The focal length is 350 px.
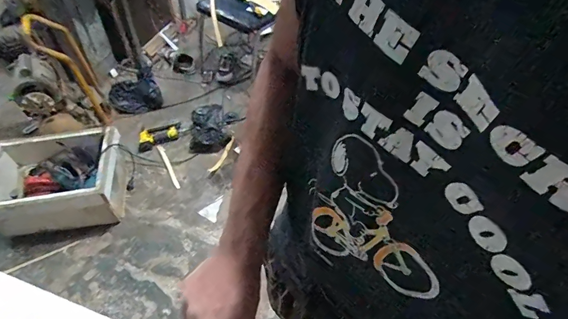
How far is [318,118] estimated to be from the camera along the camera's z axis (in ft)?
1.366

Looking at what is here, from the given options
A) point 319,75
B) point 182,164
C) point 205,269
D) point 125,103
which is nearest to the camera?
point 319,75

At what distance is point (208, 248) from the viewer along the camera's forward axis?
142.6cm

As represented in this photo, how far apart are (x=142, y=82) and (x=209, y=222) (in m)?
1.082

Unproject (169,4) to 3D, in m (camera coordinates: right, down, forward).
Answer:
(-0.777, -1.043, 2.356)

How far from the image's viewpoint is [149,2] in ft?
7.113

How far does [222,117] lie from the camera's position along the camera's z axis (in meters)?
1.867

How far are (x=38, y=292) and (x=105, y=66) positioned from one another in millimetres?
1812

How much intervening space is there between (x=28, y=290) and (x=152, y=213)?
3.733 ft

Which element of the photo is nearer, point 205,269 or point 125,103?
point 205,269

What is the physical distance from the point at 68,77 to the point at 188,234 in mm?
996

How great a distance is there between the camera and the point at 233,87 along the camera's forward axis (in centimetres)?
205.8

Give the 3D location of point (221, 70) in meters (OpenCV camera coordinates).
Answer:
(-0.385, -0.541, 2.144)

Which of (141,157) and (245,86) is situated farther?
(245,86)

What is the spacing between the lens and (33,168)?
57.53 inches

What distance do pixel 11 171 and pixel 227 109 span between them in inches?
42.16

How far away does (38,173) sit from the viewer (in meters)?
1.420

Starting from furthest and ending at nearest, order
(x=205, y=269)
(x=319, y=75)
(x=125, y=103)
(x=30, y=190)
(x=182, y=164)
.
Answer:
1. (x=125, y=103)
2. (x=182, y=164)
3. (x=30, y=190)
4. (x=205, y=269)
5. (x=319, y=75)

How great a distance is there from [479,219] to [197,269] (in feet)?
0.982

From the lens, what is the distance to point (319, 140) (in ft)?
1.372

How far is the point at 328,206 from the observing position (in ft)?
1.078

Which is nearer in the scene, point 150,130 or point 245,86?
point 150,130

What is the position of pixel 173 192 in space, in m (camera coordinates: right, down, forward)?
(-0.525, 0.158, 1.613)
